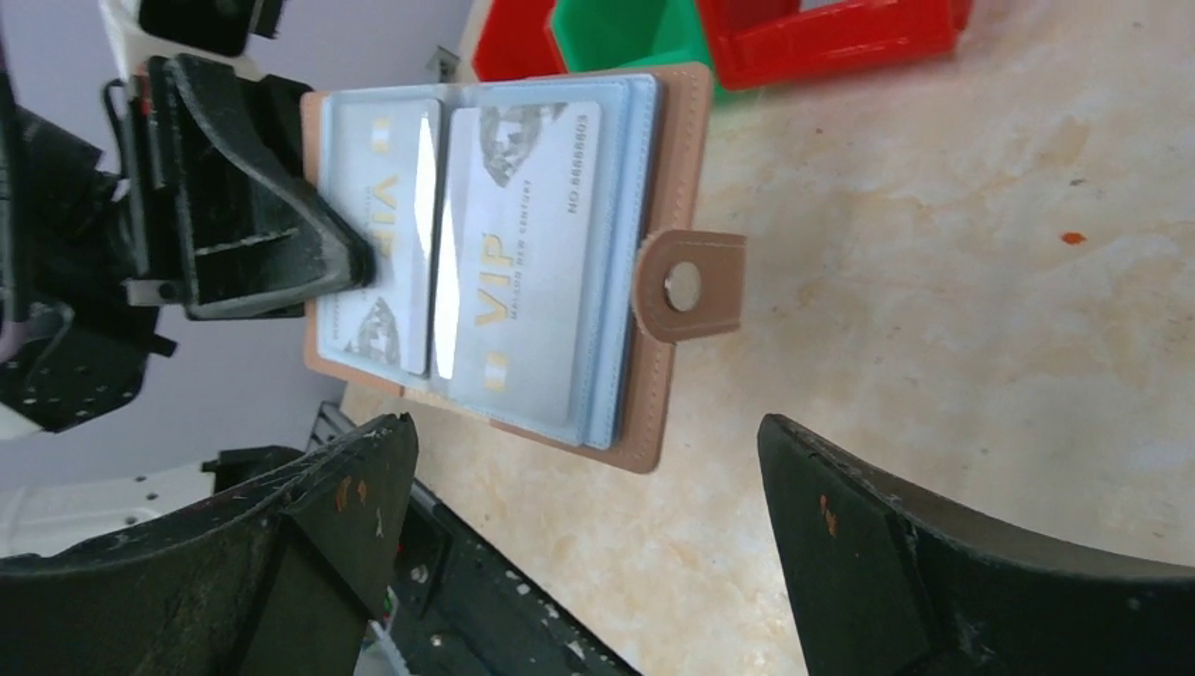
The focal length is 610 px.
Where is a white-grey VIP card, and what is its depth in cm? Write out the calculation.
Pixel: (379, 161)
Opposite edges: (370, 370), (382, 100)
Size in pixels = sqrt((382 - 370)^2 + (370 - 100)^2) = 270 px
True size ≈ 8.9 cm
Distance = focal length * true size / size in pixels = 610 * 8.9 / 270 = 20.1 cm
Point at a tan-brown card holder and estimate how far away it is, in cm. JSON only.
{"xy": [678, 245], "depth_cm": 13.6}
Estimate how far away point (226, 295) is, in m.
0.227
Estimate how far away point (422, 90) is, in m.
0.185
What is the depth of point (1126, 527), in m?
0.188
